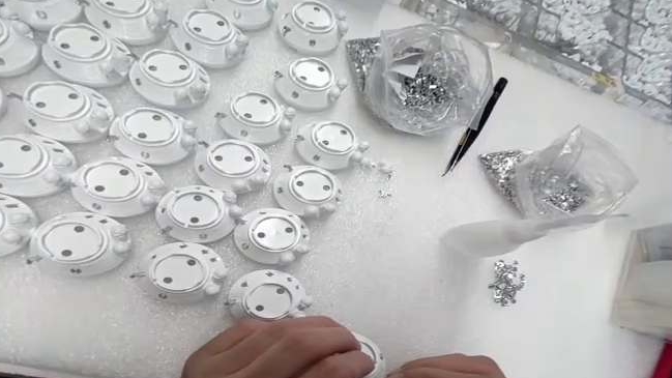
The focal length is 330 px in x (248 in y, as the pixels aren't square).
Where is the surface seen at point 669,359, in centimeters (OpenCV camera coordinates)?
(25.7, 17.2, 23.0)

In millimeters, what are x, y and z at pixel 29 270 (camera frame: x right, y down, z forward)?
(-157, 53, 152)

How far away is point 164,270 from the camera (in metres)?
0.155

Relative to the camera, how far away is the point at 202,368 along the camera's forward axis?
0.124 meters

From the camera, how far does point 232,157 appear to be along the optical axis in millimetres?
195

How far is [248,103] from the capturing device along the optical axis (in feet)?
0.703

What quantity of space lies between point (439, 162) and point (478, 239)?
89 mm

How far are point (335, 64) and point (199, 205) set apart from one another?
0.171m

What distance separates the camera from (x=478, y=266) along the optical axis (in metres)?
0.227

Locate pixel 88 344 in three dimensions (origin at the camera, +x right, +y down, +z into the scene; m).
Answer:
(-0.127, 0.103, 0.141)

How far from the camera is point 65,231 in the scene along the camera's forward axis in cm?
15.2

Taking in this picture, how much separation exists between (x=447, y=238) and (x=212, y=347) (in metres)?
0.173

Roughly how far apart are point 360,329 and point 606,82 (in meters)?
0.360

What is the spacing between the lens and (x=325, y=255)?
200 mm

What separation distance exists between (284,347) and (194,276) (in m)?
0.071

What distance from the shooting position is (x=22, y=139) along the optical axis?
0.561 ft

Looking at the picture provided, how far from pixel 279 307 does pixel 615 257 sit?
0.278 metres

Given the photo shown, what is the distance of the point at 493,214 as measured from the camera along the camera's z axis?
25.2cm
